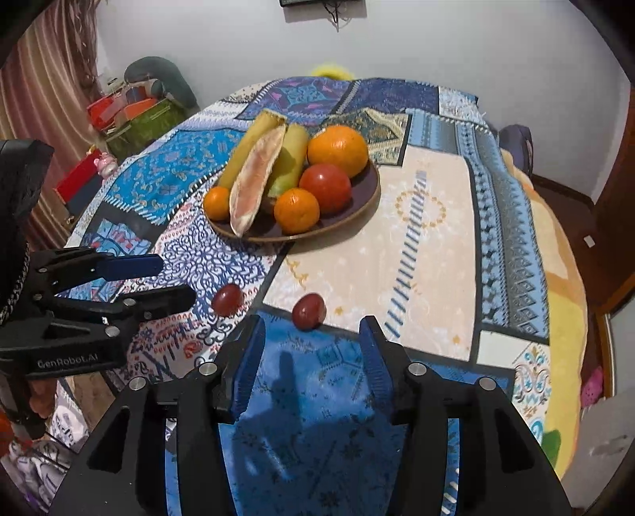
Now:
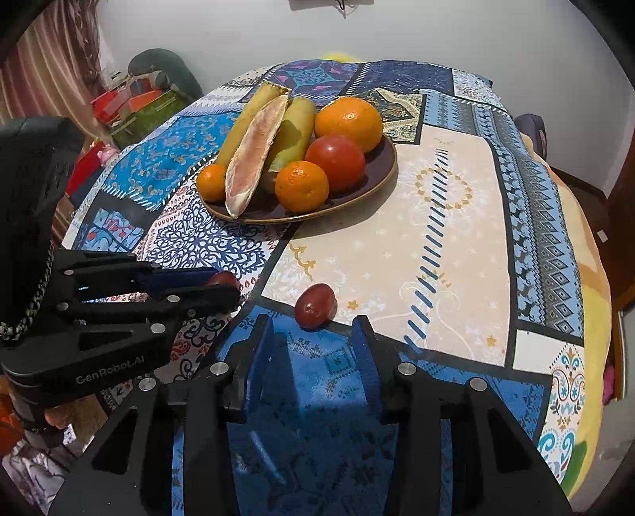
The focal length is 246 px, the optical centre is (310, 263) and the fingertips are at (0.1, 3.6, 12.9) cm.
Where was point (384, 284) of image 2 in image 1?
[365, 293]
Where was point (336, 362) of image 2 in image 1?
[326, 356]
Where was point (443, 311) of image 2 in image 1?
[414, 315]
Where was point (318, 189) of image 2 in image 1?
[310, 213]
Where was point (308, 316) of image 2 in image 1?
[303, 319]
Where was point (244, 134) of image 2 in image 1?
[245, 160]
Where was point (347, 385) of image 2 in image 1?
[336, 375]
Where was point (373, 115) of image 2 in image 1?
[359, 143]
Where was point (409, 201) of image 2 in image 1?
[389, 221]
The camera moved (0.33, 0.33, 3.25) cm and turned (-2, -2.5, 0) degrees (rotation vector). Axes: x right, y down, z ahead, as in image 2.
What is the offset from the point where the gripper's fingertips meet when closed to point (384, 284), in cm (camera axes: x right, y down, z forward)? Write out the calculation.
Match in image 1: (365, 293)
Lens distortion: small
Without the rotation = (365, 293) rotated by (2, 2.5, 0) degrees = (376, 285)
Parallax in x = 376 - 384 = -8 px, too small to triangulate
Estimated depth ~ 14.9 cm
Right of the camera ~ 4.7 cm
Down from the camera ~ 1.3 cm
Offset = (right, down, depth) - fingertips = (4.7, 1.3, 14.9) - (0.1, 3.6, 12.9) = (4.6, -2.3, 2.0) cm
Would the fingertips close on that exact spot? no
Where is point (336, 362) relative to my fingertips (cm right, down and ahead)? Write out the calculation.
Match in image 1: (326, 356)
Lens distortion: small
Without the rotation = (326, 356) rotated by (2, 2.5, 0) degrees = (337, 347)
Parallax in y = 347 - 362 = -15 px
Pixels from centre = 347 - 263 = 84 px
Depth = (focal length * move down - pixels from centre * move ahead) / parallax = (246 * 0.33 - 84 * 3.25) / (-15) = (81.18 - 273) / (-15) = -191.82 / (-15) = 12.8 cm
Right of the camera ~ 1.5 cm
Down from the camera ~ 5.5 cm
Offset = (right, down, depth) - fingertips = (1.5, 5.5, 12.8) - (0.1, 3.6, 12.9) = (1.4, 1.9, -0.1) cm
Would the fingertips close on that exact spot? maybe
